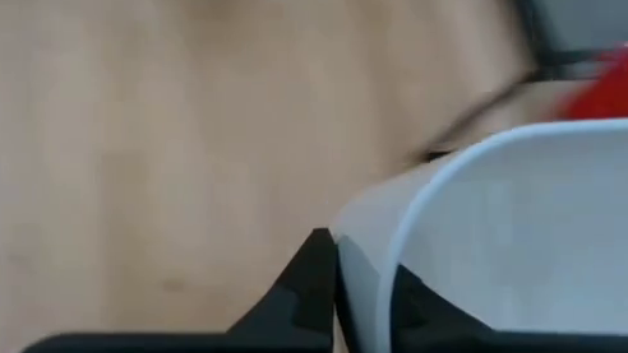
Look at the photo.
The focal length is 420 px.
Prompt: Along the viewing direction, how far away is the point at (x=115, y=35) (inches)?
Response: 15.9 inches, roughly.

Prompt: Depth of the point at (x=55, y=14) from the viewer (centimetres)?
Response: It's roughly 39.1 centimetres from the lens.

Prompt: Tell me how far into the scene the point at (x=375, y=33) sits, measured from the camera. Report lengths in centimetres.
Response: Roughly 50.9 centimetres.

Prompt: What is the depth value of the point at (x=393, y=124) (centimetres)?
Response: About 46.9 centimetres from the camera.

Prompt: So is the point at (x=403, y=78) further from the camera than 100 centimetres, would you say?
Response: nope

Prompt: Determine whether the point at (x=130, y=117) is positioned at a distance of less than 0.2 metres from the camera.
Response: nope

